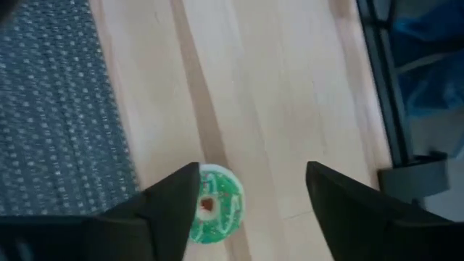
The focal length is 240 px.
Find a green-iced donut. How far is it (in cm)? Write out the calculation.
Position in the image: (218, 212)
Edge pixels: (213, 243), (224, 168)
Apparent size = √((224 − 213)² + (243 − 168)²) = 76 px
True size ≈ 4.6 cm
Depth = focal length × true size ÷ apparent size = 240 × 4.6 ÷ 76 = 14.5 cm
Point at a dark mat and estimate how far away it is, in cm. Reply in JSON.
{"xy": [51, 109], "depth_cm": 14.8}
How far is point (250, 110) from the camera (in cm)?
16.9
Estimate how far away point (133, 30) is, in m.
0.158
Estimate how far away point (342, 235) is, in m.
0.076
